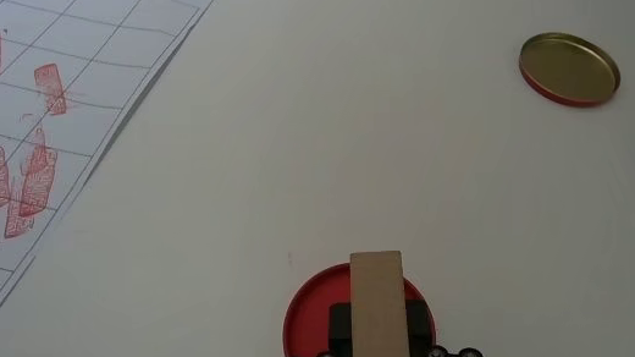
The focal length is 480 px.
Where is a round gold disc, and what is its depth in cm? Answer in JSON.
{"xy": [568, 67], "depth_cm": 32.0}
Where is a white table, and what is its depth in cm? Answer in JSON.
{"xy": [379, 143], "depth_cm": 27.4}
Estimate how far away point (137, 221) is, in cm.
23.3
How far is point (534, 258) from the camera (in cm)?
24.2
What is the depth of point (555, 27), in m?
0.346
